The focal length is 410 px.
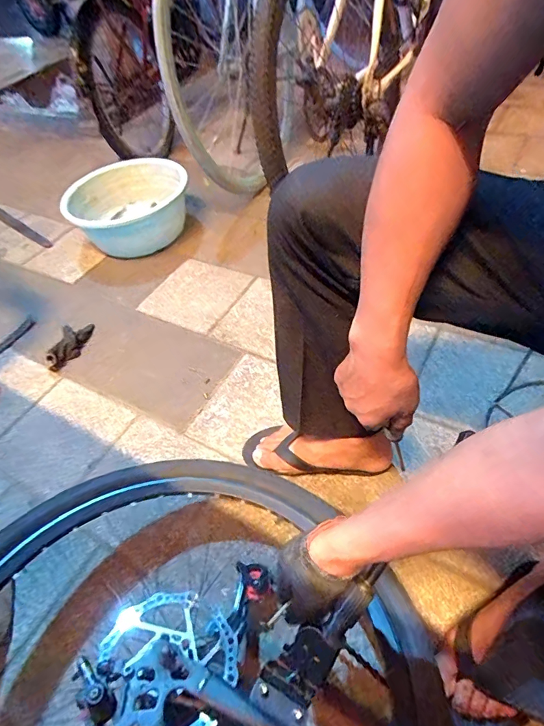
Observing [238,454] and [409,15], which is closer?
[238,454]

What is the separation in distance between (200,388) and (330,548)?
0.573m

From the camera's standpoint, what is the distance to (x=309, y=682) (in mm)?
411

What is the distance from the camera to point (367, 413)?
0.484 m

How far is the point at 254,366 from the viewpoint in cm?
95.0

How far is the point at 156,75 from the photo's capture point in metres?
1.720

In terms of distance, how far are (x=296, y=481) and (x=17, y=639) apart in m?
0.519

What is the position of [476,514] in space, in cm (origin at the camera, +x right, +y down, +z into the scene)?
(16.9, 12.6, 33.3)

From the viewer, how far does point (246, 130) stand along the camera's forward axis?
1569 mm

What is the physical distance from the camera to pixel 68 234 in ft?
4.465

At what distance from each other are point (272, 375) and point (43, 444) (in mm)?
520

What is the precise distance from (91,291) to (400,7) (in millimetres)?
1132

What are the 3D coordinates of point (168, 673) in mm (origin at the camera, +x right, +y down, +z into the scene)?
(-109, 328, 416)

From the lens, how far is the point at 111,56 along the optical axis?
144.6cm

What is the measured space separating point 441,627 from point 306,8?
5.629 feet

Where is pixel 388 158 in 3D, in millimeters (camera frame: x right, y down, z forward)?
(107, -186, 386)

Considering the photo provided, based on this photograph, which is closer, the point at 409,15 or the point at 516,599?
the point at 516,599

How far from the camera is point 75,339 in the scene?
102.2 centimetres

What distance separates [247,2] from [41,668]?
1663mm

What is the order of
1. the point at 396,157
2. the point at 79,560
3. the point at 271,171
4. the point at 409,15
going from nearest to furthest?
the point at 396,157
the point at 79,560
the point at 271,171
the point at 409,15

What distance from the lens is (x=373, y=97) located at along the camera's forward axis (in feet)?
3.229

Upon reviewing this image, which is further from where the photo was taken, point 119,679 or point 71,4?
point 71,4

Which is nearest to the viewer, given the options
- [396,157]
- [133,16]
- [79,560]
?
[396,157]
